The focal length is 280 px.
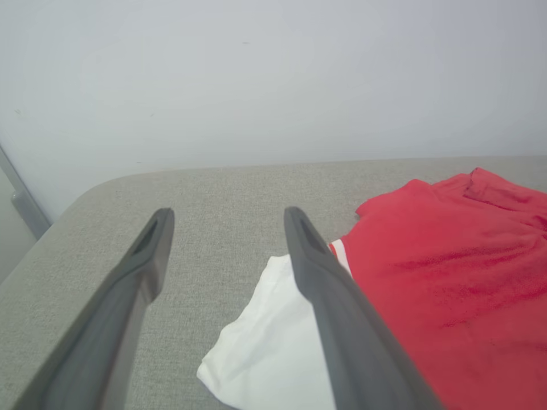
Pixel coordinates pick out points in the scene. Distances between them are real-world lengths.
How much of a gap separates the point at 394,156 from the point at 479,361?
0.484 m

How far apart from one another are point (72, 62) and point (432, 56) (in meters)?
0.667

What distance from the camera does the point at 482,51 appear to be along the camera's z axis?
0.501 meters

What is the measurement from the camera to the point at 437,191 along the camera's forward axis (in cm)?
33.6

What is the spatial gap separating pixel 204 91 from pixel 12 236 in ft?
2.041

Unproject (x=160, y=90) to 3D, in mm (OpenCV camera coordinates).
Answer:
(-224, -228, 522)

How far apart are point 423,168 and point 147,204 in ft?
1.302

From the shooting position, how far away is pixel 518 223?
268mm

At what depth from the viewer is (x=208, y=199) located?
37.4 centimetres

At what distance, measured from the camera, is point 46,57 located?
469 mm

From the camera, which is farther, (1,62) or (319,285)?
(1,62)

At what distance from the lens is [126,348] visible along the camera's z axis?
0.205ft

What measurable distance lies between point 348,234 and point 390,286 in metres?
0.059

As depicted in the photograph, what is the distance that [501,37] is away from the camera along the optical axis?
487 millimetres

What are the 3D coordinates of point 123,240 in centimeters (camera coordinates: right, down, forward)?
(-18.0, 4.2, 31.7)

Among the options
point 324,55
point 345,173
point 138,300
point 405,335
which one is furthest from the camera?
point 324,55

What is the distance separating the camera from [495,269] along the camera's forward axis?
239 mm

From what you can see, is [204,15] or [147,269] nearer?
[147,269]

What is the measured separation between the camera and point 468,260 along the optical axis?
247 millimetres

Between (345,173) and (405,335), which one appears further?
(345,173)

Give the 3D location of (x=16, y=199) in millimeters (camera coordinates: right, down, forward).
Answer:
(-661, -13, 632)

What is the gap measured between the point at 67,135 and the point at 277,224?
22.27 inches

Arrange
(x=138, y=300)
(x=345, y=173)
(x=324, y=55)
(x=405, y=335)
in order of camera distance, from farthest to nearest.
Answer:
1. (x=324, y=55)
2. (x=345, y=173)
3. (x=405, y=335)
4. (x=138, y=300)
